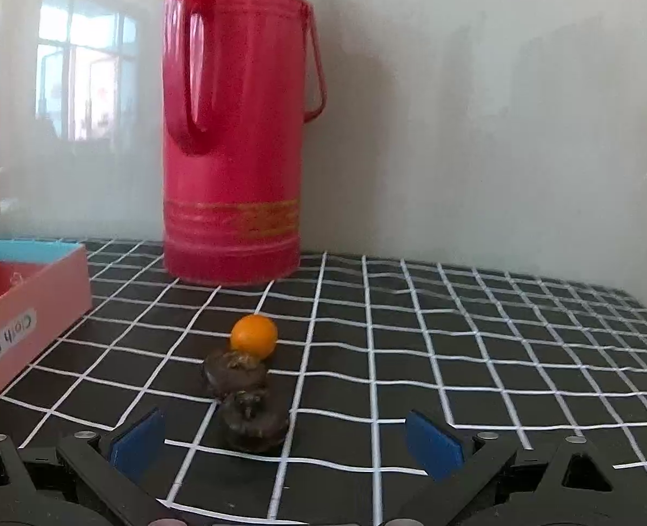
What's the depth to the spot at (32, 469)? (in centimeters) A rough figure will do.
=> It's about 6 cm away.
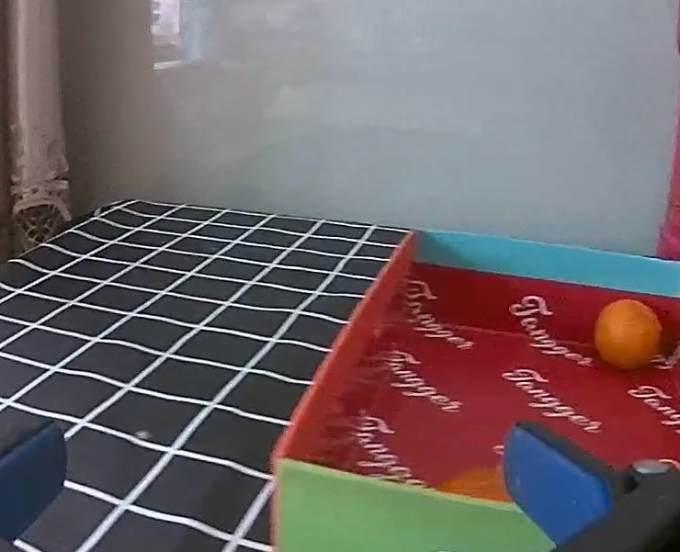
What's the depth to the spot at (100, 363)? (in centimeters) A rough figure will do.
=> It's about 35 cm away.
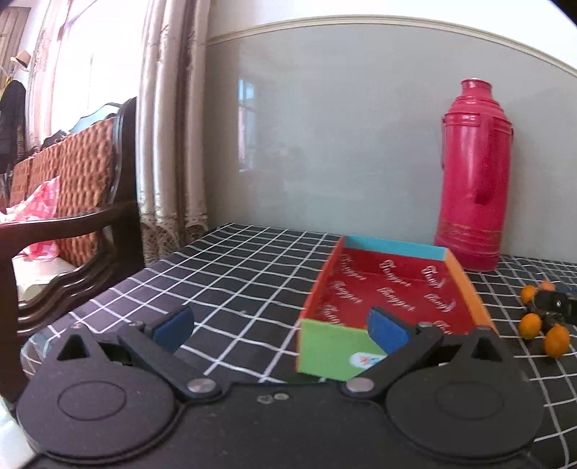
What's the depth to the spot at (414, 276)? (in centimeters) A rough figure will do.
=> It's about 38 cm away.
